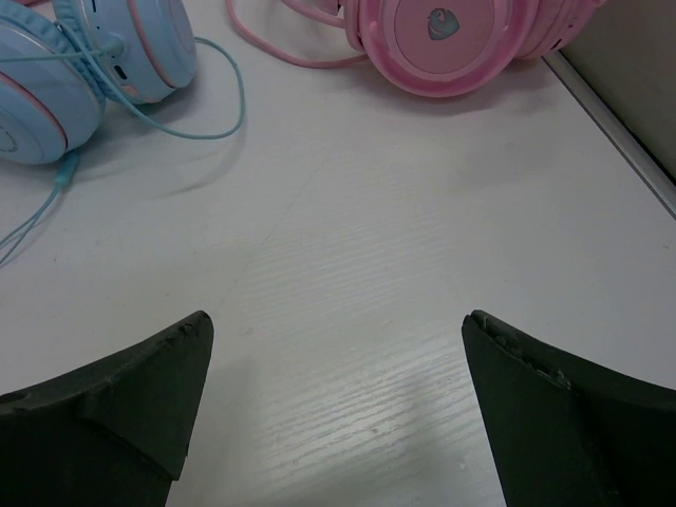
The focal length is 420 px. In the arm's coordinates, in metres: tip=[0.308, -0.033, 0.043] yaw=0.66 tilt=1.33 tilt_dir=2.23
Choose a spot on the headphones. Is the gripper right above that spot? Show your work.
Headphones: at (437, 48)
Where the gripper would land: (341, 361)
Gap right in the image ~ 0.058 m
Gap up in the image ~ 0.166 m
Image right, in the arm's axes = (cos(yaw), sin(yaw)) = (cos(0.66), sin(0.66)) = (0.790, 0.613)
Image up, in the arm's axes = (-sin(yaw), cos(yaw)) = (-0.613, 0.790)
Move = gap right * image right + gap up * image up = 0.058 * (0.790, 0.613) + 0.166 * (-0.613, 0.790) = (-0.056, 0.167) m
Target = tip + move = (0.308, -0.033) + (-0.056, 0.167) = (0.252, 0.134) m
Distance to move = sqrt((-0.056)**2 + 0.167**2) = 0.176 m
Lined up (within 0.02 m)? 0.176 >= 0.02, so no
